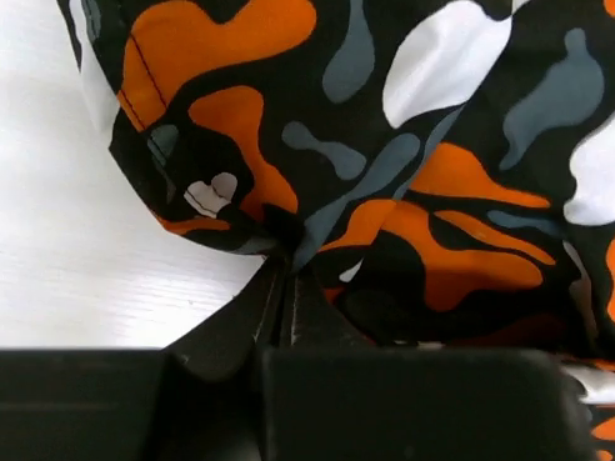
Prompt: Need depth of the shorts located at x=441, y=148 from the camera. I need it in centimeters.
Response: Roughly 12.9 cm.

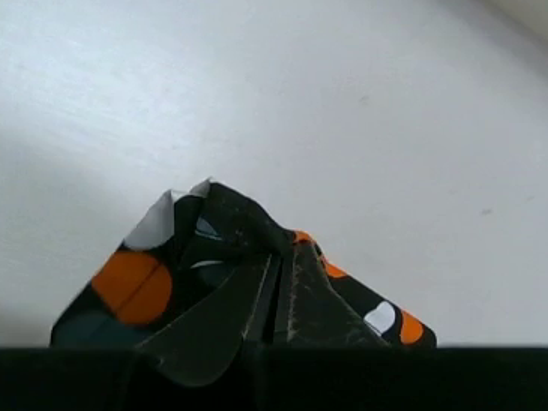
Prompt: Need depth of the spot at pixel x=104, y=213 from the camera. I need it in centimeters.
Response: Roughly 47.8 cm.

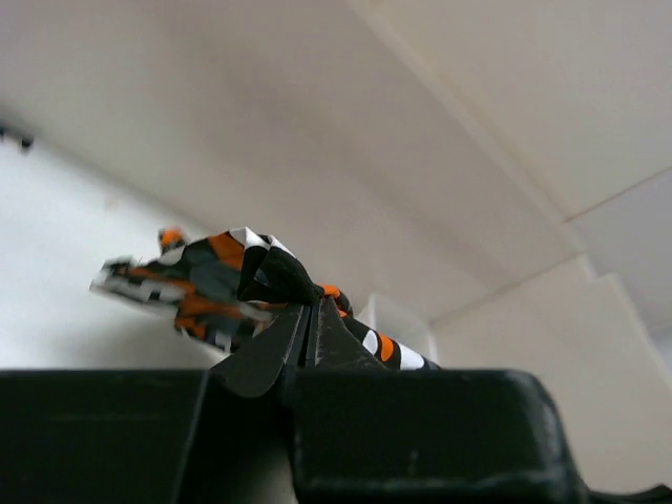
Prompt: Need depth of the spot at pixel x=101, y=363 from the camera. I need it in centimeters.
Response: Roughly 61.7 cm.

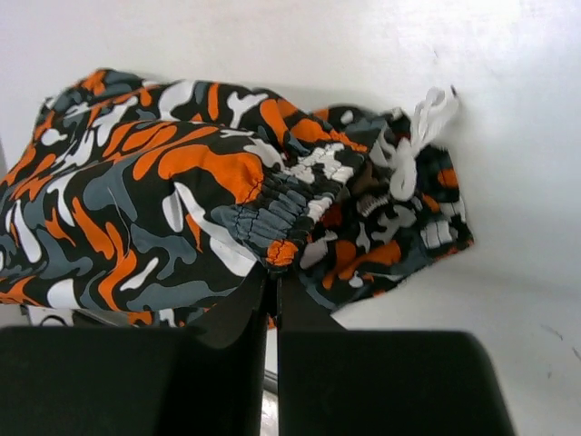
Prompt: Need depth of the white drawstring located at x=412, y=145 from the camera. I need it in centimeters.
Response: Roughly 24.3 cm.

